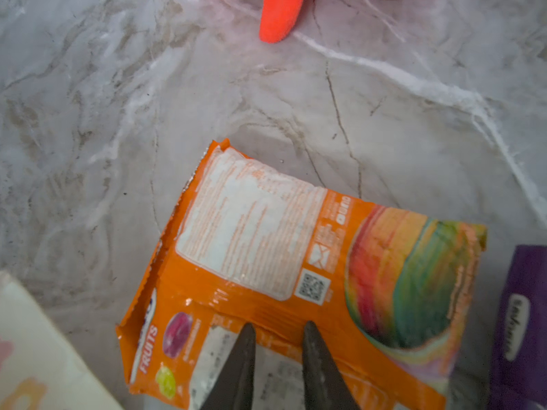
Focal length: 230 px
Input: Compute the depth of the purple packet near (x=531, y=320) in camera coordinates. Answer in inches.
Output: 3.2 in
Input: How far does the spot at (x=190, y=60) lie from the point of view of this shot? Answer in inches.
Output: 7.0 in
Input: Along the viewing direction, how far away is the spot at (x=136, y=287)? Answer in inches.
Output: 5.9 in
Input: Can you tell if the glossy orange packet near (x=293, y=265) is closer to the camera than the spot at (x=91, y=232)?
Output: Yes
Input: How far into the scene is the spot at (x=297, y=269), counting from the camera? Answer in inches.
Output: 3.7 in
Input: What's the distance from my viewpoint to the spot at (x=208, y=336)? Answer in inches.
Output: 3.9 in
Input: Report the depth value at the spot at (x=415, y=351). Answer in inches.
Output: 3.2 in
